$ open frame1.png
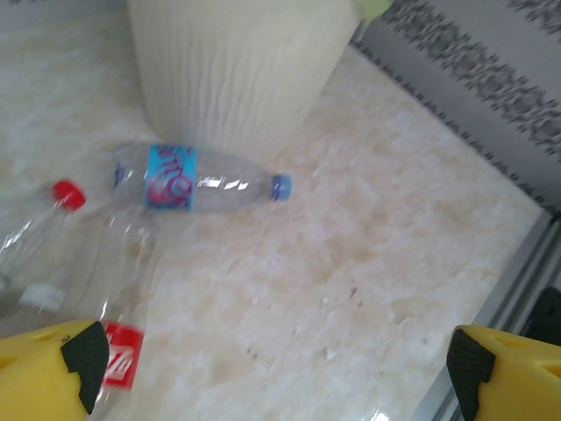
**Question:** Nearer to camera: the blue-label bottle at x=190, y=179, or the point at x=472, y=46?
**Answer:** blue-label bottle at x=190, y=179

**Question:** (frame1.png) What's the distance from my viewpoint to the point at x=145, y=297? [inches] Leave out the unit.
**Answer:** 13.7

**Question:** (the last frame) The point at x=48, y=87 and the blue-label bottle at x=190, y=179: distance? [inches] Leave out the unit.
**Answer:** 10.3

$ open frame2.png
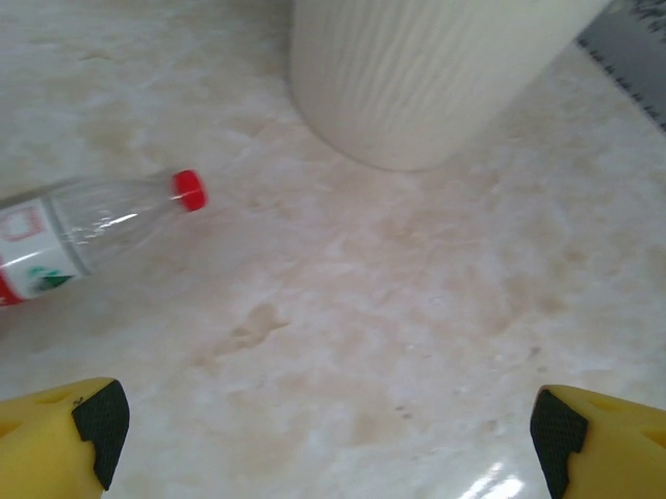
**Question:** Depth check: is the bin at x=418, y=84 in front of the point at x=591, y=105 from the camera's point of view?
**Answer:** Yes

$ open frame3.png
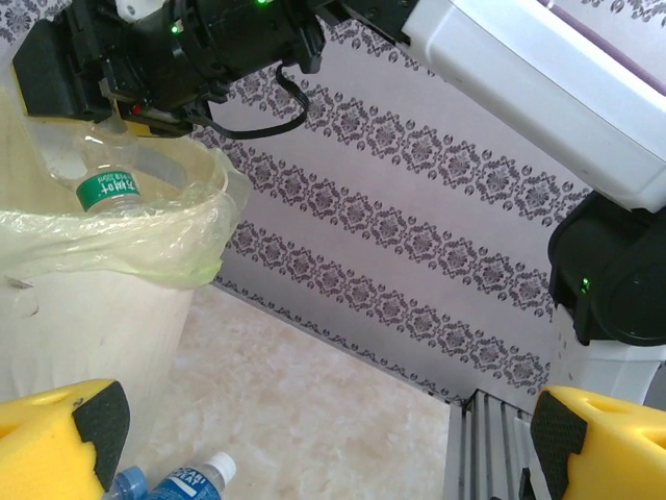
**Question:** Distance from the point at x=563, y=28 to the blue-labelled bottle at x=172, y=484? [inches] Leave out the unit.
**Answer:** 16.7

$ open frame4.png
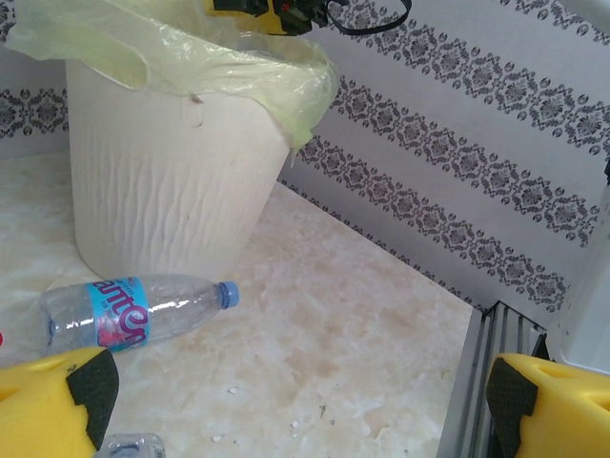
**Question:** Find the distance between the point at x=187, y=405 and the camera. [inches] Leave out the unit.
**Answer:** 14.2

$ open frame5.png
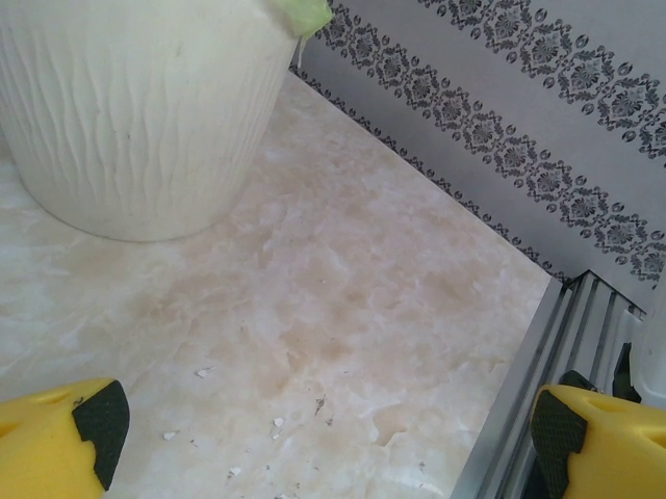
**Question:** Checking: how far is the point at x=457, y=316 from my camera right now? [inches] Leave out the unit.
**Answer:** 18.2

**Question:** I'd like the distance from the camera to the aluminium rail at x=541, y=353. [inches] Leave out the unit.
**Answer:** 18.7

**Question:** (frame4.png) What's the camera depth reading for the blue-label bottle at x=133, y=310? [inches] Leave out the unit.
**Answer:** 13.7

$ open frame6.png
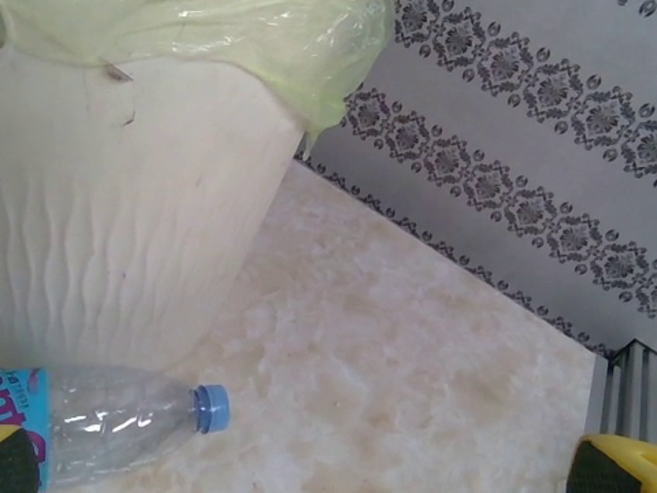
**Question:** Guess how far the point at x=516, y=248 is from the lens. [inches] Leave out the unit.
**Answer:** 27.5

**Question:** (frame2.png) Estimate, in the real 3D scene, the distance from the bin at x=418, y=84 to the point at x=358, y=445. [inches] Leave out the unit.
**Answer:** 10.8

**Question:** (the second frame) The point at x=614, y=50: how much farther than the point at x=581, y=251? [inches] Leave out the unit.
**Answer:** 7.2

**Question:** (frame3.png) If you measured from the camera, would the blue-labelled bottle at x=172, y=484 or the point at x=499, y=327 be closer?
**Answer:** blue-labelled bottle at x=172, y=484

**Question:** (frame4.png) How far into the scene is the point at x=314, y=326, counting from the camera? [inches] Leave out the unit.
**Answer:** 19.8

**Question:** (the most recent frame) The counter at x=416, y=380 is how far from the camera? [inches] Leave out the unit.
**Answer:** 19.6

